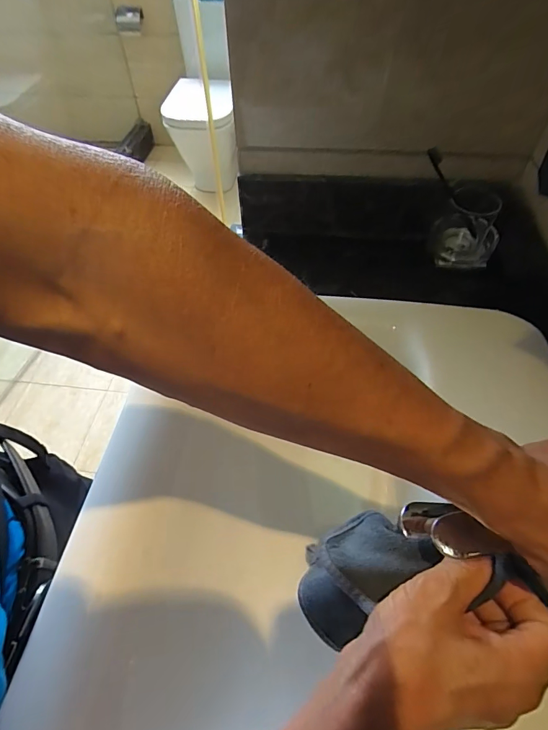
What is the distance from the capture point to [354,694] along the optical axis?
0.18 metres

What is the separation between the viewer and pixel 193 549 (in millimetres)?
357

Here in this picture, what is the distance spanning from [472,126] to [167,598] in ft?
2.22

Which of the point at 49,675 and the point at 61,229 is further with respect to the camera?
the point at 49,675

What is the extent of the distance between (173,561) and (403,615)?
0.22 meters

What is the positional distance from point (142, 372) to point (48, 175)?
0.07m

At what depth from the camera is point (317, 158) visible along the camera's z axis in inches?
24.50

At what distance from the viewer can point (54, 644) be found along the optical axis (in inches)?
11.35

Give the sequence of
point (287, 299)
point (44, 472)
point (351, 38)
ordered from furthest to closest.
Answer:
point (351, 38) → point (44, 472) → point (287, 299)

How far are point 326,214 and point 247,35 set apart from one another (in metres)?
0.28

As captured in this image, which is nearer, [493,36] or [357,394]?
[357,394]

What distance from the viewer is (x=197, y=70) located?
195.8 cm

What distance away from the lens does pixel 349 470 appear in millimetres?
461

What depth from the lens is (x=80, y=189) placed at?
0.378ft

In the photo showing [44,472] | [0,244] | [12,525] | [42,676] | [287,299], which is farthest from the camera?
[44,472]

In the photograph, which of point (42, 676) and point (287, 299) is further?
point (42, 676)

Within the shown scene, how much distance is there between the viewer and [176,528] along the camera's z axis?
35.4 centimetres

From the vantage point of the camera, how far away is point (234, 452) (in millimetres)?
457

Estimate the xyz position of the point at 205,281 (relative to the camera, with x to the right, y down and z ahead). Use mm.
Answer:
(-23, -28, 129)

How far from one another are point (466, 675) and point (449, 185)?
620mm

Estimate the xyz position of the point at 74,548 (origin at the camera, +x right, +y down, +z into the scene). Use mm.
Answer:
(-164, 151, 319)

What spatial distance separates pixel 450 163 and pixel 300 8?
29.9cm

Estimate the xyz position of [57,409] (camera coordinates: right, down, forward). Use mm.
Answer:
(-756, 155, 1360)
